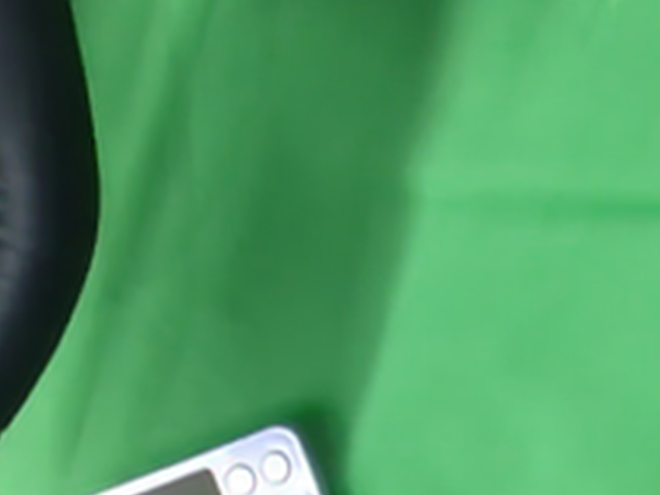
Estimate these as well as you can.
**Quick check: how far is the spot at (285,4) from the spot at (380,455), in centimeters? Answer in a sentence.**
As the crow flies, the spot at (285,4) to the spot at (380,455) is 14.1 centimeters.

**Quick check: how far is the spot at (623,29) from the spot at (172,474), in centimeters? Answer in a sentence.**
As the crow flies, the spot at (623,29) to the spot at (172,474) is 19.6 centimeters.

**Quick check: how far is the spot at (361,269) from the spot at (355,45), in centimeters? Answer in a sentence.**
As the crow flies, the spot at (361,269) to the spot at (355,45) is 6.8 centimeters.

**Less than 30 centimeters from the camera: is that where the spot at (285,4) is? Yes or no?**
No.

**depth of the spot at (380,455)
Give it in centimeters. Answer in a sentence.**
In camera coordinates, the spot at (380,455) has a depth of 44.0 centimeters.

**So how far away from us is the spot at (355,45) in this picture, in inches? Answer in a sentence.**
The depth of the spot at (355,45) is 16.9 inches.

